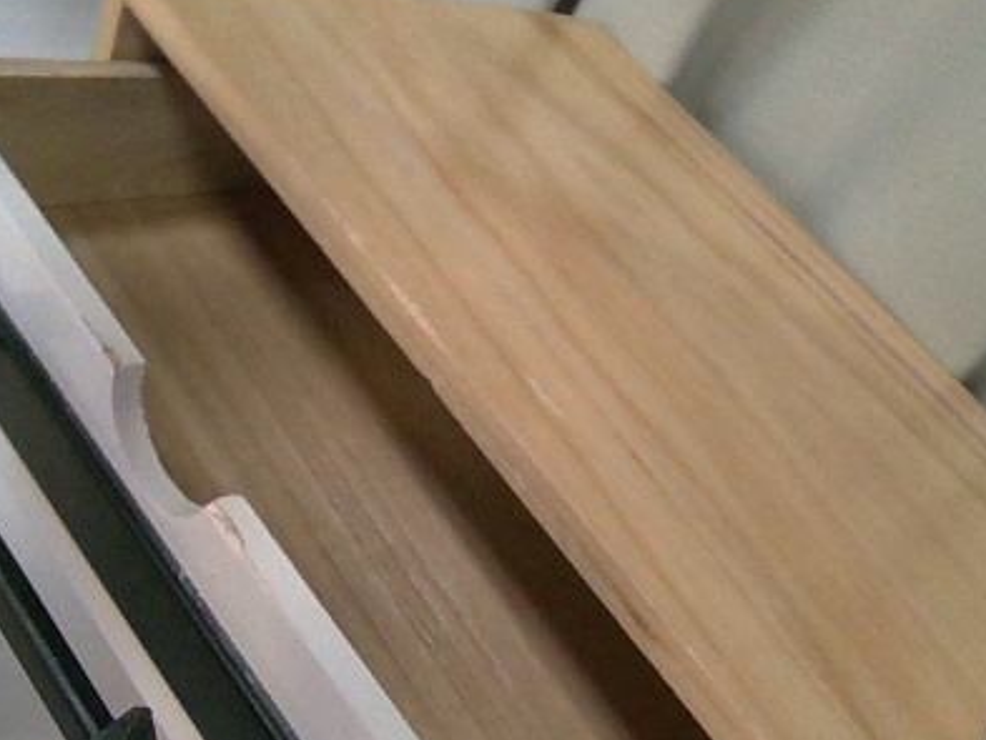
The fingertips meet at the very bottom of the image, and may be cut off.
The off-center distance of the drawer near column 636, row 575 from the gripper centerline is 3.1 cm to the right.
The along-axis distance from the fingertips to the drawer near column 636, row 575 works out to 12.7 cm.
